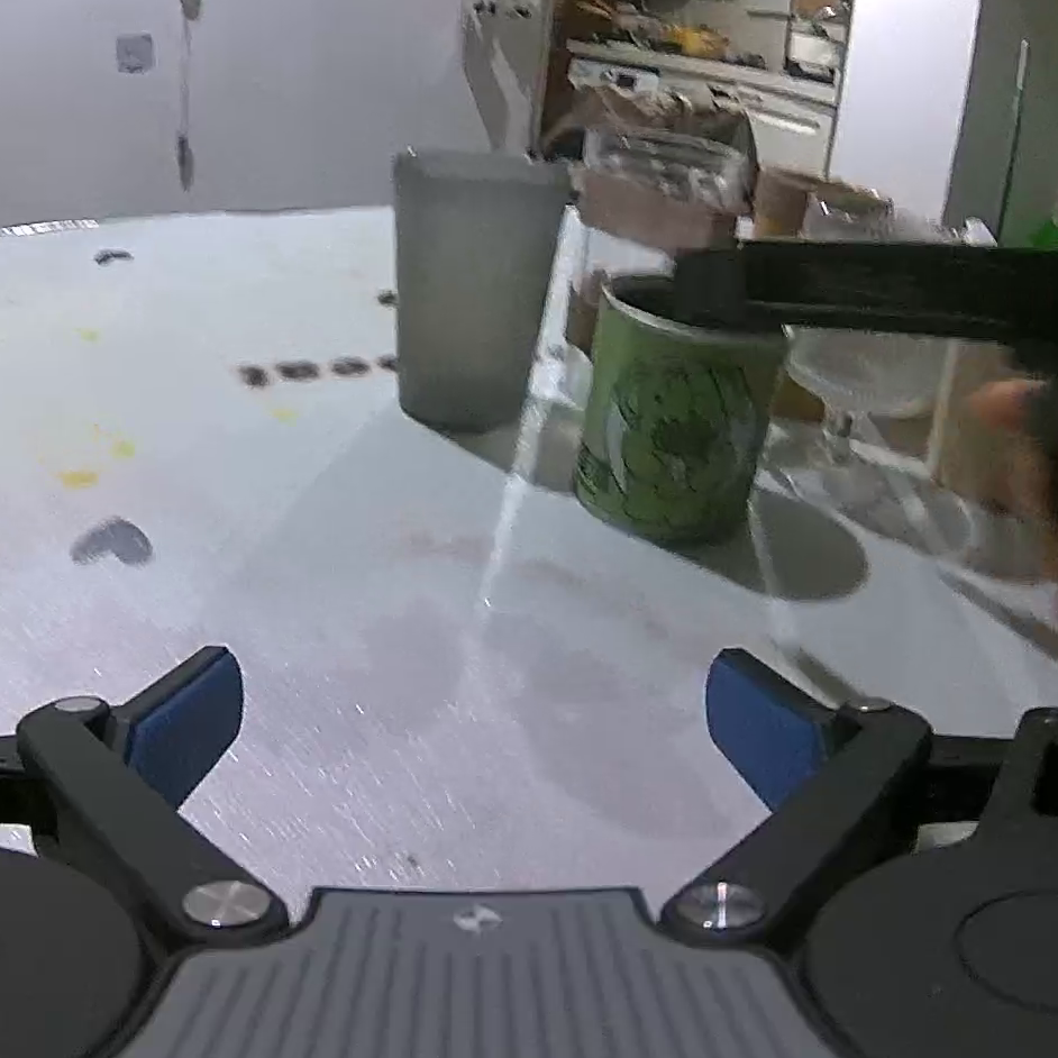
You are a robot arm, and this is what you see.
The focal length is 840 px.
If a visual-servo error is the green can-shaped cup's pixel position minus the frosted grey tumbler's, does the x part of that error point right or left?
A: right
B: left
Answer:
A: right
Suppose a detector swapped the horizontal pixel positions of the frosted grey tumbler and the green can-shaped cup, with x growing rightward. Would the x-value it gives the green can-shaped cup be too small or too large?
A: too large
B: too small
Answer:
B: too small
